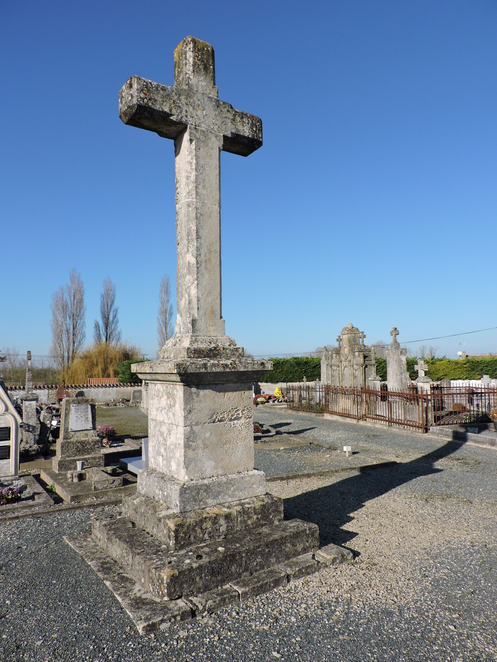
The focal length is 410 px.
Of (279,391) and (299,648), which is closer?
(299,648)

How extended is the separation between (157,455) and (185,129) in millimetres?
2786

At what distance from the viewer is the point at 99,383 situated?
92.0 feet

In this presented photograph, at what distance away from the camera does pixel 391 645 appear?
235cm

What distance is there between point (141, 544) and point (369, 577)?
1766 millimetres

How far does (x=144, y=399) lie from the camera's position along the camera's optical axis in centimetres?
1778

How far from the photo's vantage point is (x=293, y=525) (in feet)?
10.9

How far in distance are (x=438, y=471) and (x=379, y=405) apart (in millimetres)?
5970

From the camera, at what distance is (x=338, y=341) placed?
53.6 ft

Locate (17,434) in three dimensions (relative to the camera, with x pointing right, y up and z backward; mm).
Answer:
(-3727, -1678, -6578)

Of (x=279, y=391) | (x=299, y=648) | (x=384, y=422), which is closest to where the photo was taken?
(x=299, y=648)

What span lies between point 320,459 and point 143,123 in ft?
22.0

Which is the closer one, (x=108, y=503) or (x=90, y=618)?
(x=90, y=618)

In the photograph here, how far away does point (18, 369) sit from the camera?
1444 inches

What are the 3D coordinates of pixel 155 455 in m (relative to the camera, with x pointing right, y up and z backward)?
(-0.79, -1.07, -3.48)

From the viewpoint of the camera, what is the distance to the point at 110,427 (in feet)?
34.5

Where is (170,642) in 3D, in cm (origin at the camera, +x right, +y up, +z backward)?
(-45, -179, -234)

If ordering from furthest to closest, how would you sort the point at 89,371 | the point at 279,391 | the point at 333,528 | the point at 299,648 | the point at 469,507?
the point at 89,371 > the point at 279,391 > the point at 469,507 > the point at 333,528 > the point at 299,648

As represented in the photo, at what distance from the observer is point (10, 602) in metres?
2.82

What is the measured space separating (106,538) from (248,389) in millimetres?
1708

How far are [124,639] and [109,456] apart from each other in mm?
6620

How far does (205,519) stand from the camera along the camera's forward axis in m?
3.02

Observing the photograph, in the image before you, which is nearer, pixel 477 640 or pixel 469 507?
pixel 477 640
